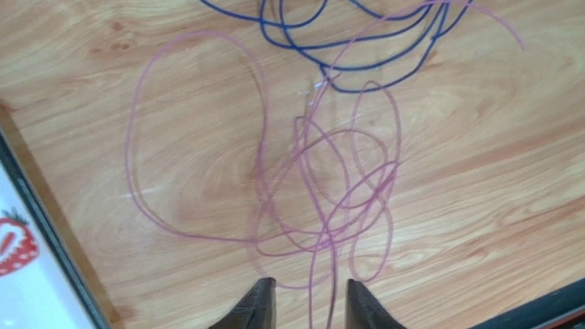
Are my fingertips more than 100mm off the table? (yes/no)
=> yes
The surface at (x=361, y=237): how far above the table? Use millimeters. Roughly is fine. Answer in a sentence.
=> The surface at (x=361, y=237) is 0mm above the table.
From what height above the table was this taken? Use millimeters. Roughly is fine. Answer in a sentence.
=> The lens's height over the table is 311mm.
